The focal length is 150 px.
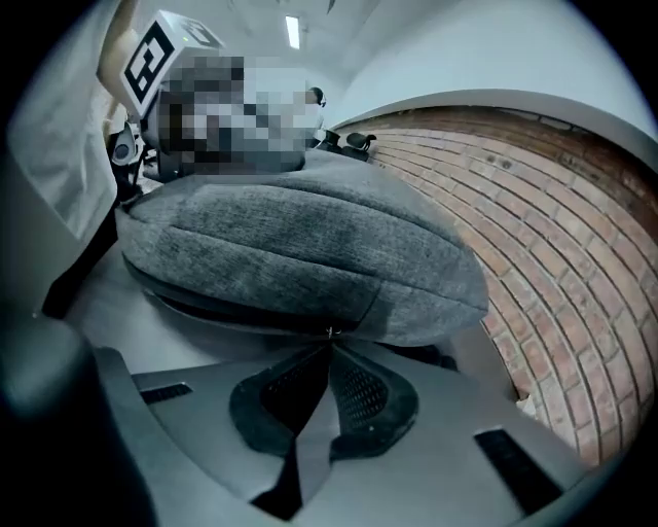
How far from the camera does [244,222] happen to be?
3.45 inches

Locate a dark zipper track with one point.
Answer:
(206, 304)

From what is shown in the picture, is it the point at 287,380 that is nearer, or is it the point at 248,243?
the point at 287,380

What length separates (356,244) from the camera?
0.100 meters

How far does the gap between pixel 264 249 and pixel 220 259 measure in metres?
0.029

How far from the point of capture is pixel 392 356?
7.5 cm

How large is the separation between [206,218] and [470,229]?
666 mm

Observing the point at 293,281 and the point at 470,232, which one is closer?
the point at 293,281

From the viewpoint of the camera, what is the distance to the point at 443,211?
0.530 m

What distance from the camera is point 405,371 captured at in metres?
0.059

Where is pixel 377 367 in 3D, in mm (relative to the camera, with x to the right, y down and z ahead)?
(24, 50, 66)

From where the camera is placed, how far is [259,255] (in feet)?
0.287

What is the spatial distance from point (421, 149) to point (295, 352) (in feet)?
3.452

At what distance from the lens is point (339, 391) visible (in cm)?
9.4

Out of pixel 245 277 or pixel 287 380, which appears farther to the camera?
pixel 245 277

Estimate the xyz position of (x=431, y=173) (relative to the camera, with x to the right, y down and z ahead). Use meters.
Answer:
(0.489, -0.440, 0.601)

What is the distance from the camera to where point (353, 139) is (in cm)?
113.7

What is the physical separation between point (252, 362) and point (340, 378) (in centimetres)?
6.1
